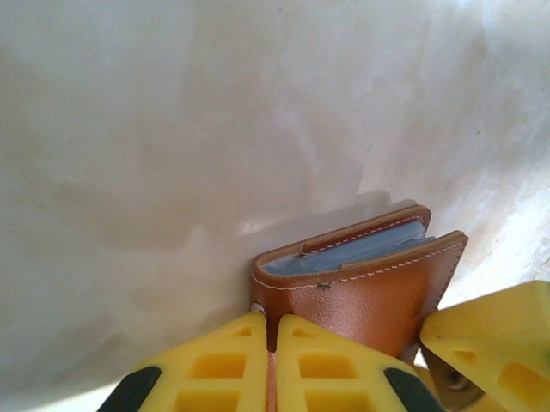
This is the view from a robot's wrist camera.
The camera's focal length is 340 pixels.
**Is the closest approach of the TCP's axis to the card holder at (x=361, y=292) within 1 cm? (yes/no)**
No

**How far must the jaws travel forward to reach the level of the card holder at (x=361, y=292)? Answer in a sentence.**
Moving straight along its axis, the tool tip reaches the level of the card holder at (x=361, y=292) after 0.007 m.

